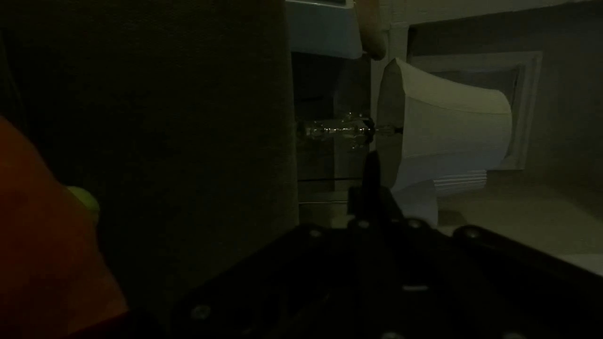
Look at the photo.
How far is the lamp seen at (452, 117) to pixel (257, 21)?
1) 30.3in
2) 65.5in
3) 141.2in
4) 304.5in
1
How much extra distance from the camera does the lamp seen at (452, 117) have compared with pixel (278, 185)?
1) 21.1in
2) 11.7in
1
What distance separates pixel (358, 49) from the camera?
1) 12.8in
2) 27.2in
2
depth from camera for pixel (107, 111)
1) 9.1in
2) 13.9in
3) 6.0in
4) 21.0in
2
